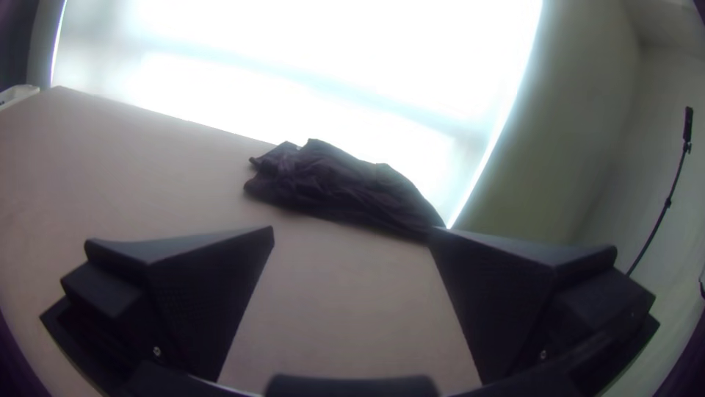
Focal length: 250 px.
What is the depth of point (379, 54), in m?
0.60
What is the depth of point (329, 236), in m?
0.32
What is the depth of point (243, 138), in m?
0.51
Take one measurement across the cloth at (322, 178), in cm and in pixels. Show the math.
Real size ≈ 35.0 cm
Edge pixels: (249, 160), (435, 208)
Size in pixels = √((435 - 249)² + (208 - 160)²) = 192 px
